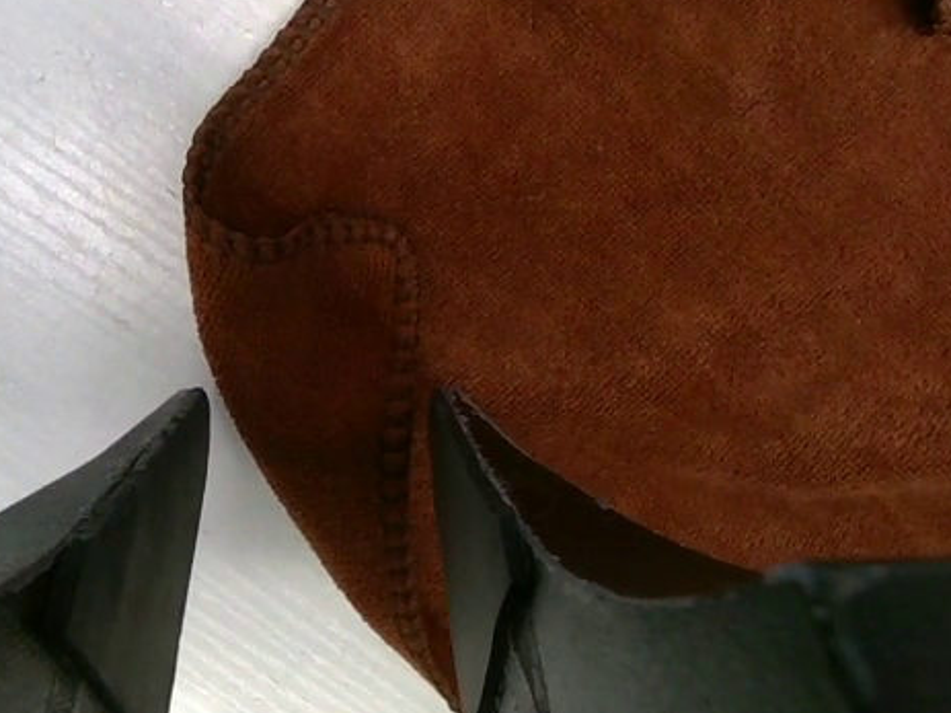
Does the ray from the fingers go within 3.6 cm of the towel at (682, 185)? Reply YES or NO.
NO.

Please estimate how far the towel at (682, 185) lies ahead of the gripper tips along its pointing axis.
About 3.5 cm.

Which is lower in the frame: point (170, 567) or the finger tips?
Point (170, 567).

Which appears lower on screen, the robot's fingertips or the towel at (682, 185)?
The robot's fingertips.

